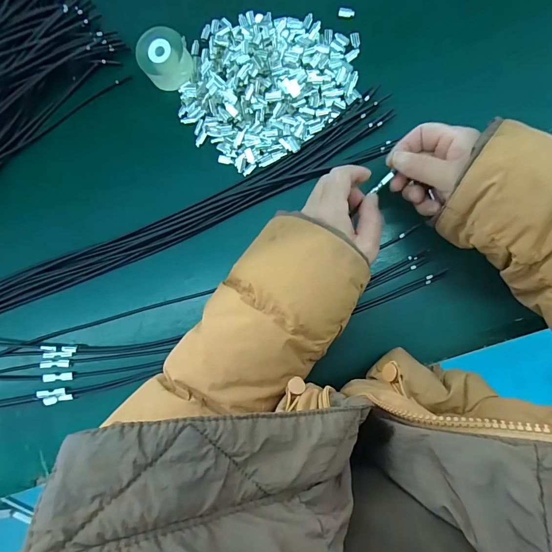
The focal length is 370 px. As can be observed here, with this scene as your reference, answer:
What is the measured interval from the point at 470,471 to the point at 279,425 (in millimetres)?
92

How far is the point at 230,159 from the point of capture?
0.41m

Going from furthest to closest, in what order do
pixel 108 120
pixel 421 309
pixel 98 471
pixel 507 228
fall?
1. pixel 108 120
2. pixel 421 309
3. pixel 507 228
4. pixel 98 471

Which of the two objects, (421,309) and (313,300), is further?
(421,309)

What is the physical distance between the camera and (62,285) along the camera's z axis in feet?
1.39

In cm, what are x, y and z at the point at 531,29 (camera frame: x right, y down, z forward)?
(27.6, -26.6, 39.5)

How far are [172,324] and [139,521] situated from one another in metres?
0.30

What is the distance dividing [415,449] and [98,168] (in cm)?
46.6

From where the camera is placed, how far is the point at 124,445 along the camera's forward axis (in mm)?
129

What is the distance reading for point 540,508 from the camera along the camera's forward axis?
0.15 m

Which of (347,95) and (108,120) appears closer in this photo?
(347,95)

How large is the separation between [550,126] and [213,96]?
0.36 meters

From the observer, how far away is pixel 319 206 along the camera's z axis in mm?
317

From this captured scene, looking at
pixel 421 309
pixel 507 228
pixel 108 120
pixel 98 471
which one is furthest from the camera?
pixel 108 120

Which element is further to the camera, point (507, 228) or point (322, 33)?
point (322, 33)

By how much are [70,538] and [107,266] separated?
0.34 metres

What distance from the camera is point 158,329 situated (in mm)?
408

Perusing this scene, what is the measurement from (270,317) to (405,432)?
0.12 metres

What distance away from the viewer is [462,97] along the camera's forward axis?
44.1 cm

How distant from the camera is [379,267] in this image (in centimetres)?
38.9

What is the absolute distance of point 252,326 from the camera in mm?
280

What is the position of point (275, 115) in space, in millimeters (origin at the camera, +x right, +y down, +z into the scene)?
(-1, -173, 394)

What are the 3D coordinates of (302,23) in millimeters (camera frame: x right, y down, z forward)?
(30, -281, 407)
